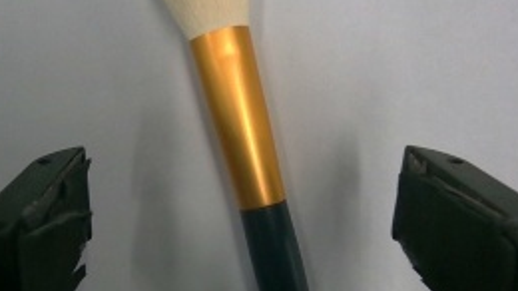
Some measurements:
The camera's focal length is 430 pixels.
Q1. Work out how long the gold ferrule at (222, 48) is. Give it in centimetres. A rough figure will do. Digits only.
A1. 5

